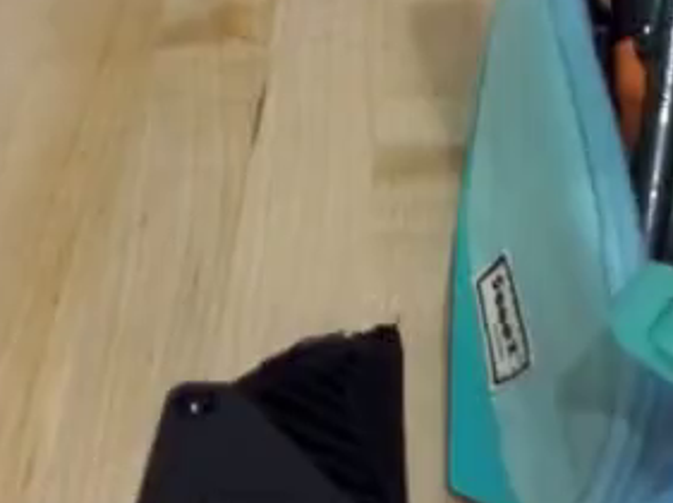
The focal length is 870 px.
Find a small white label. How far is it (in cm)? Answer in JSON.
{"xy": [504, 324], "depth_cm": 23.0}
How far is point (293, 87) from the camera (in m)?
0.330
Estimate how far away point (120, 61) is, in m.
0.341
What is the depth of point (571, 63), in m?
0.207
